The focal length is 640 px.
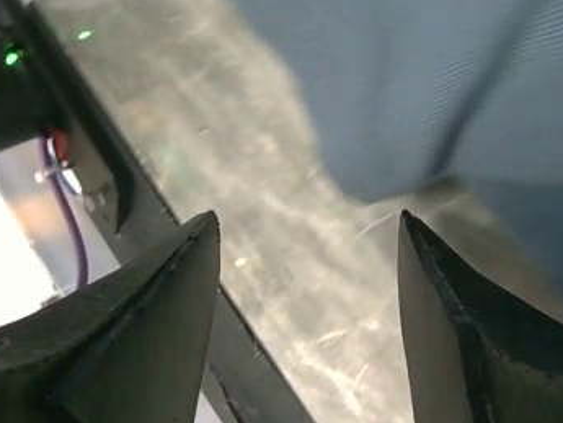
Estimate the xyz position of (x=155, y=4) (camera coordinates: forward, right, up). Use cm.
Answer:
(22.4, -4.4, 7.3)

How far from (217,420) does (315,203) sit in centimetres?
27.5

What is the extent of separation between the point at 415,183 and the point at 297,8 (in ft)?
0.14

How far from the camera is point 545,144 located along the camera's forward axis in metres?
0.09

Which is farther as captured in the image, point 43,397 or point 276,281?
point 276,281

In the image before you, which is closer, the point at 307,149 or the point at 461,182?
the point at 461,182

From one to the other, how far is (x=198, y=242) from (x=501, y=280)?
6.7 centimetres

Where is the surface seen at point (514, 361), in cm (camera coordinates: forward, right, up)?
(6.7, 2.5, -1.6)

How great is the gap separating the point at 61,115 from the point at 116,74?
0.09m

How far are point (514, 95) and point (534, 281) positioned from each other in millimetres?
55

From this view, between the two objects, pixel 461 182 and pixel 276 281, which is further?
pixel 276 281

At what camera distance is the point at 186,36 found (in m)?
0.21

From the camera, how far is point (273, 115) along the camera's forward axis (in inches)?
7.51

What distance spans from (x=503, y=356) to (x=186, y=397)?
0.07 m

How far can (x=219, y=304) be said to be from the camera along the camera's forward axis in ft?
1.02

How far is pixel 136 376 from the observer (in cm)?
9.2

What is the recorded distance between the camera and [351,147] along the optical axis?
0.420 ft

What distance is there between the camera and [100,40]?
11.33 inches

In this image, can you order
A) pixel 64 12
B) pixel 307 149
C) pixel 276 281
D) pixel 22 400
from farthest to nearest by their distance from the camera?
pixel 64 12 > pixel 276 281 > pixel 307 149 > pixel 22 400

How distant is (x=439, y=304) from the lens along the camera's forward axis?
9.3 centimetres

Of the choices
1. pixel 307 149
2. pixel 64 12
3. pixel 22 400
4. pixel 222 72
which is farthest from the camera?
pixel 64 12

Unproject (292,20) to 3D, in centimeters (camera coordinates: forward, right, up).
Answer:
(12.7, 0.2, 3.9)

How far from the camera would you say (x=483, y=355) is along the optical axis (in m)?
0.07
